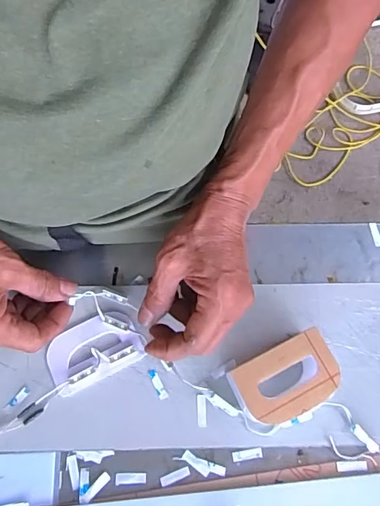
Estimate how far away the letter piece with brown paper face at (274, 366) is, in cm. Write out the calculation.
Edges: (240, 405), (333, 355)
Actual size ~ 8.9 cm
Apparent size = sqrt((333 - 240)**2 + (405 - 355)**2) = 106 px
Focal length ~ 440 px
Distance from the camera = focal length * actual size / apparent size = 440 * 8.9 / 106 = 36.9 cm
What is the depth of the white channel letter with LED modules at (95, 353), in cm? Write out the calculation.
Edges: (48, 373), (135, 328)
Actual size ~ 8.7 cm
Apparent size = sqrt((135 - 48)**2 + (373 - 328)**2) = 98 px
Distance from the camera = focal length * actual size / apparent size = 440 * 8.7 / 98 = 39.1 cm
